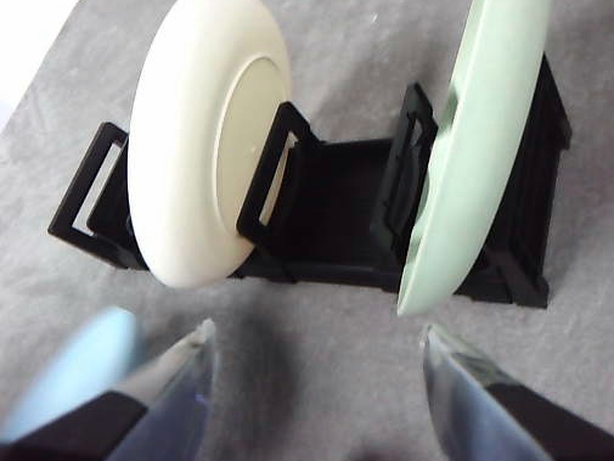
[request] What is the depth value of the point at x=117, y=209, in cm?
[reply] Approximately 49.2 cm
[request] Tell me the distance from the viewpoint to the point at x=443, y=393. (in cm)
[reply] Approximately 11.4 cm
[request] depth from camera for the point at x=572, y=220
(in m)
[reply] Approximately 0.316 m
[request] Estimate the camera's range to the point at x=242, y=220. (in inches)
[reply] Approximately 14.0 in
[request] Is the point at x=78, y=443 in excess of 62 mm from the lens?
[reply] Yes
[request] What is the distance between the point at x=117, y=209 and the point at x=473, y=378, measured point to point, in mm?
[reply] Approximately 441 mm
